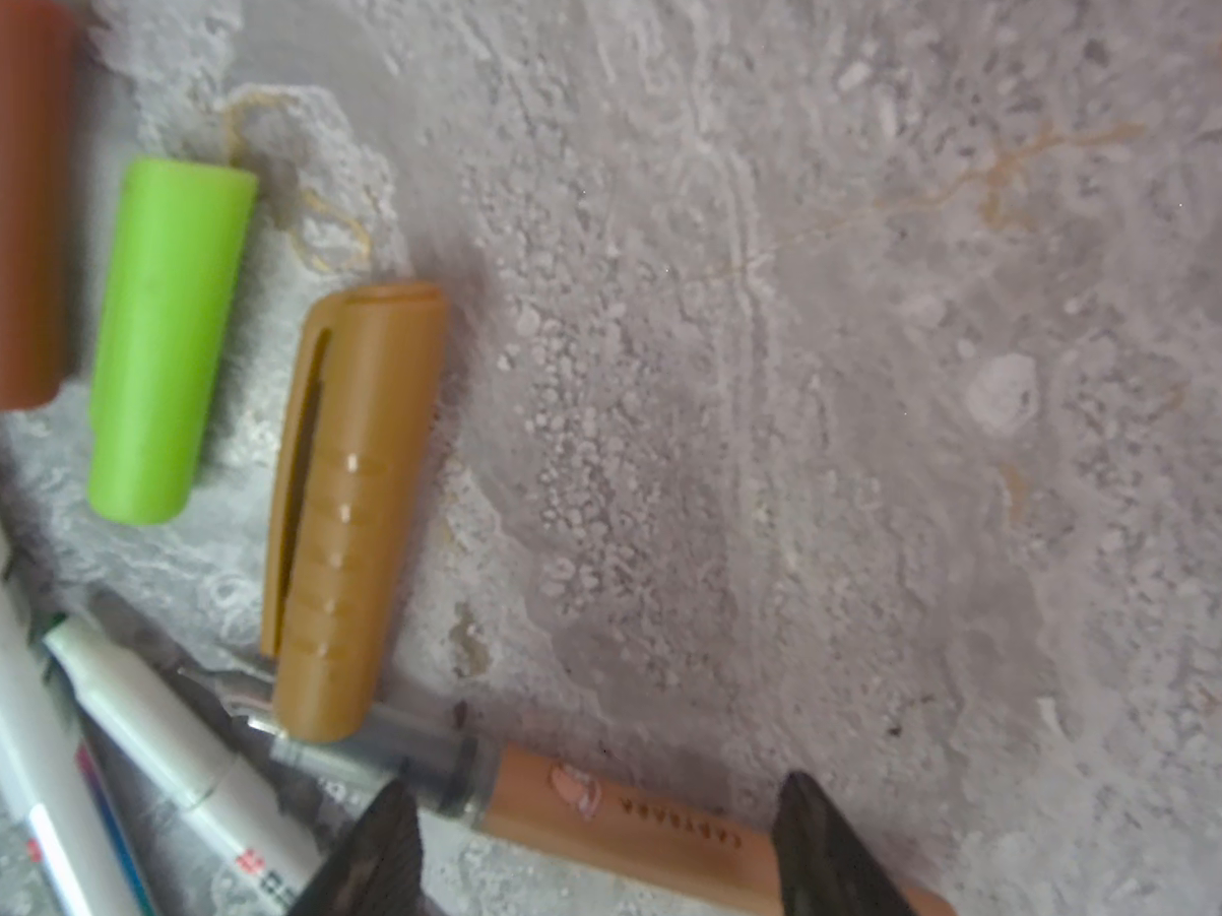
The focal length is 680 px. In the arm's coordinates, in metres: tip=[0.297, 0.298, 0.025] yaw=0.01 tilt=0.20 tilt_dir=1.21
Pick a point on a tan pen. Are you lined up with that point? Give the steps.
Tan pen: at (524, 797)
Where the gripper would land: (587, 748)
Error right in the picture ≈ -0.010 m
Error up in the picture ≈ -0.002 m
Picture right, in the arm's axes = (cos(yaw), sin(yaw)) = (cos(0.01), sin(0.01)) = (1.000, 0.010)
Picture up, in the arm's axes = (-sin(yaw), cos(yaw)) = (-0.010, 1.000)
Move = error right × picture right + error up × picture up = -0.010 × (1.000, 0.010) + (-0.002) × (-0.010, 1.000) = (-0.010, -0.002) m
Target = tip + move = (0.297, 0.298) + (-0.010, -0.002) = (0.287, 0.296) m
Distance to move = √((-0.010)² + (-0.002)²) = 0.010 m
Lined up (within 0.02 m)? 0.010 < 0.02, so yes
